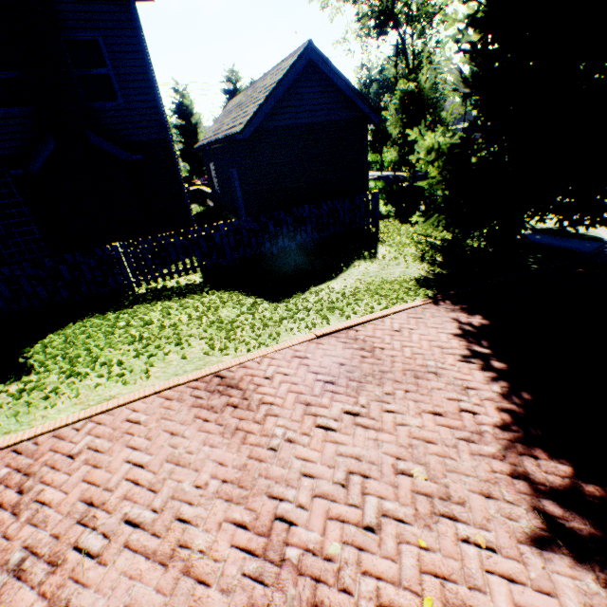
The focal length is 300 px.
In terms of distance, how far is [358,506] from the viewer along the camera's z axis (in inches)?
117

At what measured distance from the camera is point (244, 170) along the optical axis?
11.7m

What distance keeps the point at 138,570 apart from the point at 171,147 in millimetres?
10506

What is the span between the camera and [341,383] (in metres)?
4.61

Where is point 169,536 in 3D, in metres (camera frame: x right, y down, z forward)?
(-1.27, 2.21, 2.88)

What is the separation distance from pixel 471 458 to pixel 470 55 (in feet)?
32.6

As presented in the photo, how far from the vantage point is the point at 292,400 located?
4328mm

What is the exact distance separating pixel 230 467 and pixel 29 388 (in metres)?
3.91

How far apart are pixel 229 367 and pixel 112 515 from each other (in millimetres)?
2387

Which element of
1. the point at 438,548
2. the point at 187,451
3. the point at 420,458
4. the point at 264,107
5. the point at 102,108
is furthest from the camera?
the point at 264,107

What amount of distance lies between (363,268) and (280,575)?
7654 millimetres

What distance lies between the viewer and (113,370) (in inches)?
205

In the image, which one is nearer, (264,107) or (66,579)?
(66,579)

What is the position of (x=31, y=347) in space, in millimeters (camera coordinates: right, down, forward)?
(-5333, 866, 5957)

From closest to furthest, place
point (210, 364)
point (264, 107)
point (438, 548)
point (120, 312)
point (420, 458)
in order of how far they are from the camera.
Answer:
point (438, 548) < point (420, 458) < point (210, 364) < point (120, 312) < point (264, 107)

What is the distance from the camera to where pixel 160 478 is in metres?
3.41

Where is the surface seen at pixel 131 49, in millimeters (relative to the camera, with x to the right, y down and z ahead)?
(-4834, -7125, 8523)

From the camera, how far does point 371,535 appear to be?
275cm

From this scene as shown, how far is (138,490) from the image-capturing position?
3.30 metres

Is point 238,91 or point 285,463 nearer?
point 285,463

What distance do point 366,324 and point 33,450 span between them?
543cm

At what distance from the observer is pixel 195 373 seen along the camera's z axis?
197 inches
